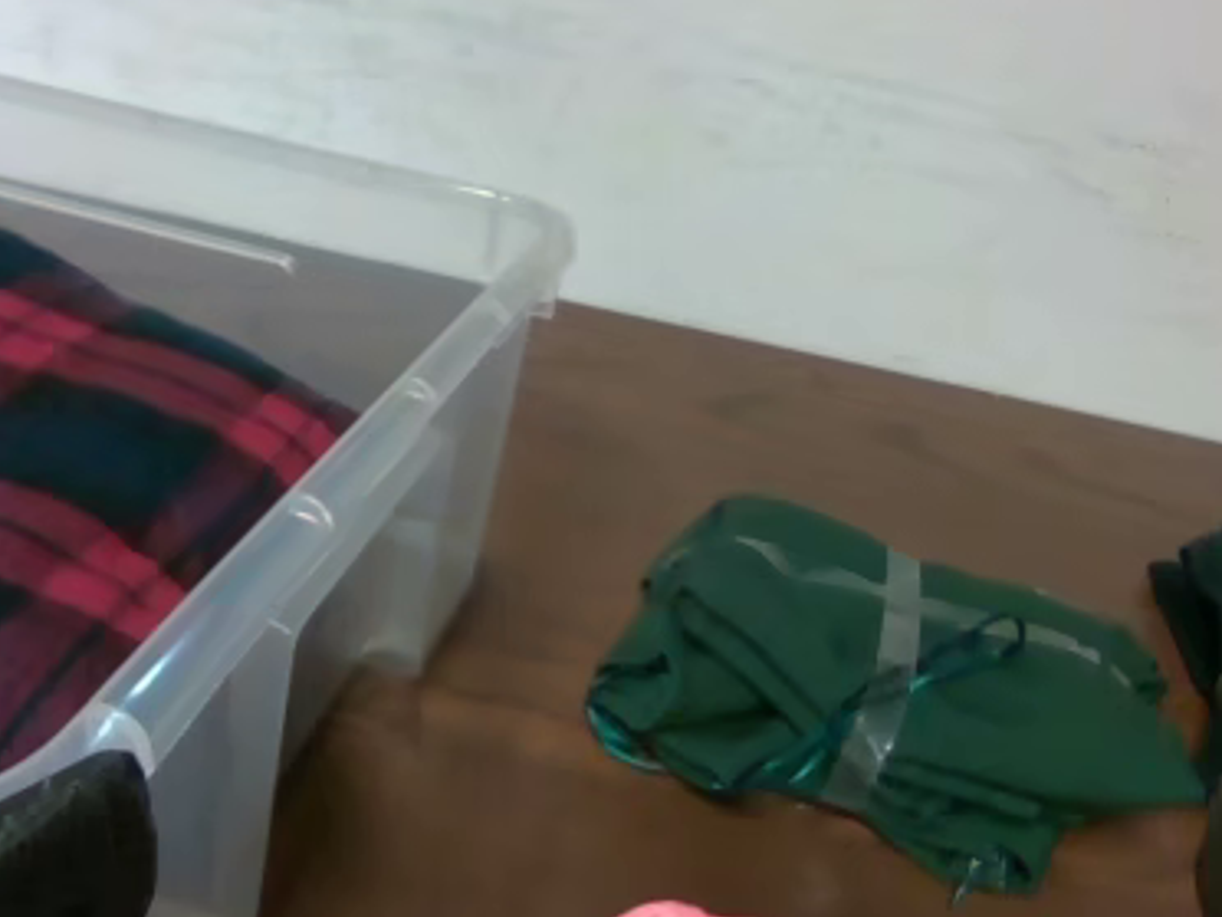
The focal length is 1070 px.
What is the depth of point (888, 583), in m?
0.362
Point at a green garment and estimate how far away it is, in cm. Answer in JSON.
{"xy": [737, 688], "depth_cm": 31.5}
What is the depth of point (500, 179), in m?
0.594
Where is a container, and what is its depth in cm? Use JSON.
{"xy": [366, 267], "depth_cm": 35.7}
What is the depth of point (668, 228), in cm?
59.7
